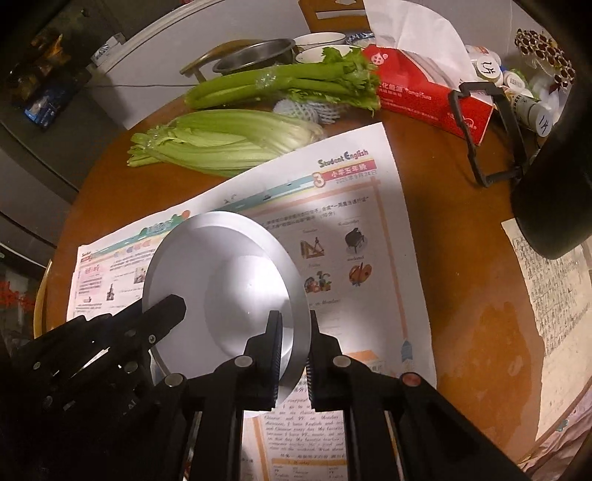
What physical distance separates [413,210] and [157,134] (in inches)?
13.87

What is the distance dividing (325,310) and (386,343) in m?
0.055

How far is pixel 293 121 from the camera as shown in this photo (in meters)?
0.171

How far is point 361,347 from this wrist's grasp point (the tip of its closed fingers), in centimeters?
6.4

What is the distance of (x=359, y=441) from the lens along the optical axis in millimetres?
43

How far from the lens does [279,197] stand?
0.205 metres

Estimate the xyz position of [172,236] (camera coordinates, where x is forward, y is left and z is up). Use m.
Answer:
(0.132, 0.078, 0.015)

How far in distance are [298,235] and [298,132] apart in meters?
0.090

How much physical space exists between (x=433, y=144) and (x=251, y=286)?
249 mm

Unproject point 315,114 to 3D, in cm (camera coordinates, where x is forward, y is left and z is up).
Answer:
(21.8, -2.4, 16.3)

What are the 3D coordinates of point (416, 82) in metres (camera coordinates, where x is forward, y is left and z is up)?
(0.168, -0.137, 0.196)

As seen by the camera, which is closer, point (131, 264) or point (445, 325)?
point (445, 325)

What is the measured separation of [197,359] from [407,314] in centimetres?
16.1

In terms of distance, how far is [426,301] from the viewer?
156 mm

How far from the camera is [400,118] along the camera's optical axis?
0.227 meters

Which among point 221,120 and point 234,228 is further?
point 221,120

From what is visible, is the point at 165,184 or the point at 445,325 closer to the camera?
the point at 445,325

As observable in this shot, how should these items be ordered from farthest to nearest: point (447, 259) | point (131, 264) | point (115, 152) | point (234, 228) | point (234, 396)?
point (115, 152)
point (131, 264)
point (447, 259)
point (234, 228)
point (234, 396)

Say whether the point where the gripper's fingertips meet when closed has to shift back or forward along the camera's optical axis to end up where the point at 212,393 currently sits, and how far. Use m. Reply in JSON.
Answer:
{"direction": "back", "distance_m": 0.069}

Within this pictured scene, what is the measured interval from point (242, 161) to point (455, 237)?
211 mm

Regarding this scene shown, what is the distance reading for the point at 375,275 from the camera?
6.77 inches

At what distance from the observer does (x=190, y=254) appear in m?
0.145

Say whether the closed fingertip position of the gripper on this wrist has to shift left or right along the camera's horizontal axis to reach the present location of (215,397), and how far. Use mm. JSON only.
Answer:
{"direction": "left", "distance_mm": 26}

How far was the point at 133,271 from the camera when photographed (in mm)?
238

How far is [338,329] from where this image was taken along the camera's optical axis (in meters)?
0.166

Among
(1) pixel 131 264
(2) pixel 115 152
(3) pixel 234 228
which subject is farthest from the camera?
(2) pixel 115 152

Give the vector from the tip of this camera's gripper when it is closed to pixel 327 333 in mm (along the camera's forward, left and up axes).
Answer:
(37, -25, -21)
